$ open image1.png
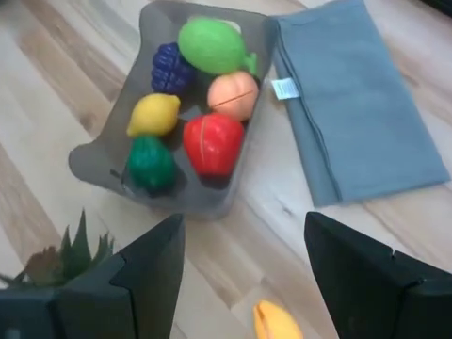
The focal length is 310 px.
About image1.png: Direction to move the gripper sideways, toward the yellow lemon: left.
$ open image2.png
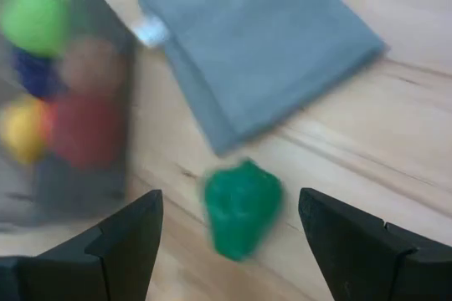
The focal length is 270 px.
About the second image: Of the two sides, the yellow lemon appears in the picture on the left.
